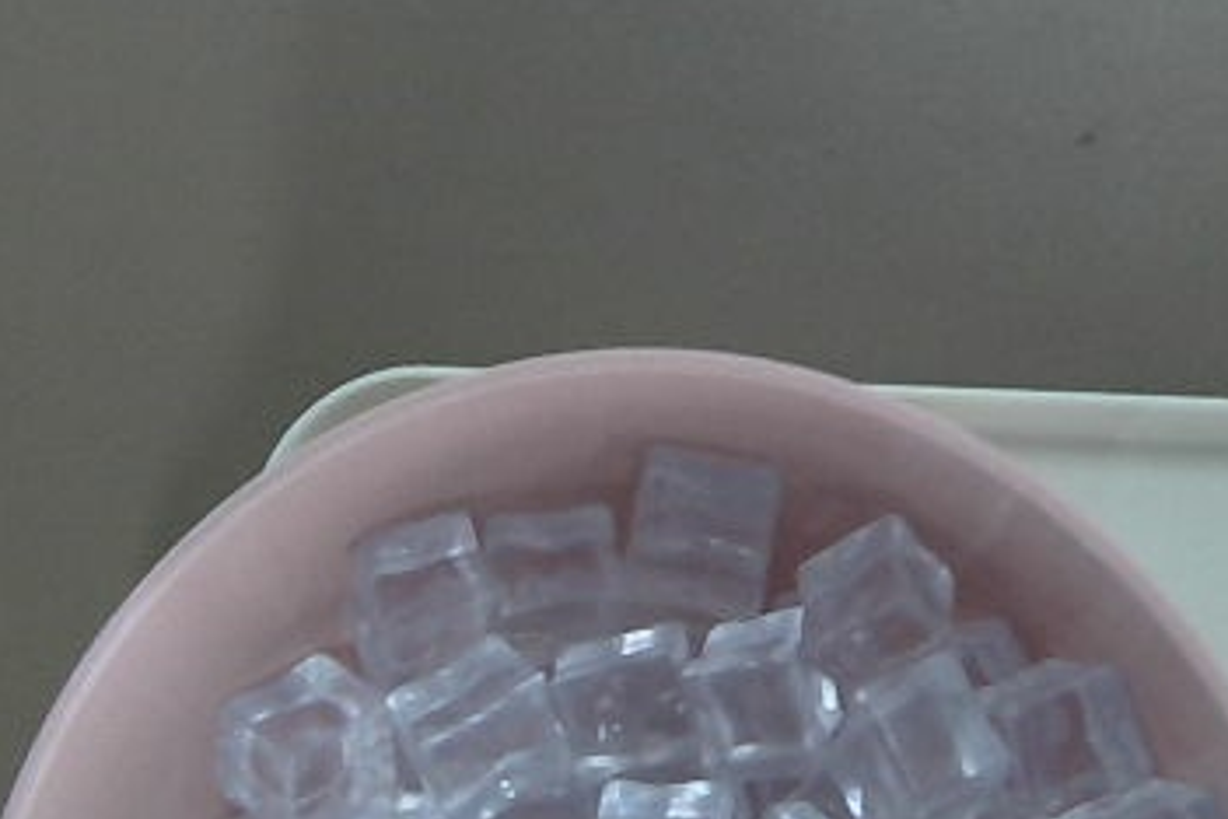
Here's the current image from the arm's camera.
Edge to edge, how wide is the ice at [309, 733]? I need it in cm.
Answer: 3.1 centimeters, roughly.
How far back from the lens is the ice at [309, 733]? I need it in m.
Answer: Its depth is about 0.284 meters.
